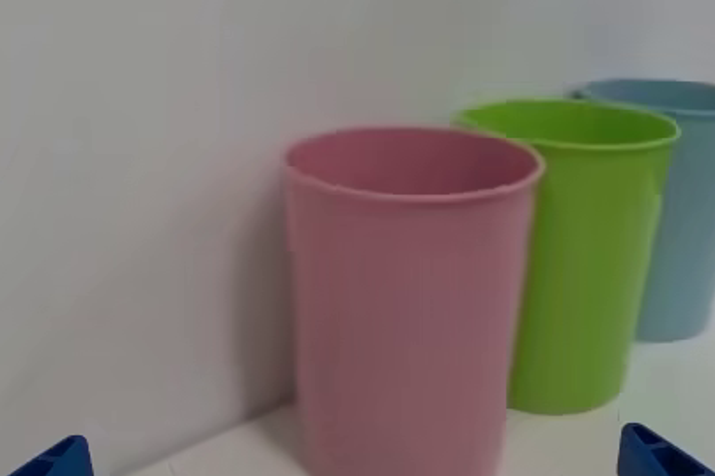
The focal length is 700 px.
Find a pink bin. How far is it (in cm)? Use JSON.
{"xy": [407, 280], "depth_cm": 39.2}
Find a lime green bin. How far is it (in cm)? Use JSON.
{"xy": [599, 202], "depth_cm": 48.9}
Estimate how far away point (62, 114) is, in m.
0.396
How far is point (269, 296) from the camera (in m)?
0.529
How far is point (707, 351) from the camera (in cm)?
65.0
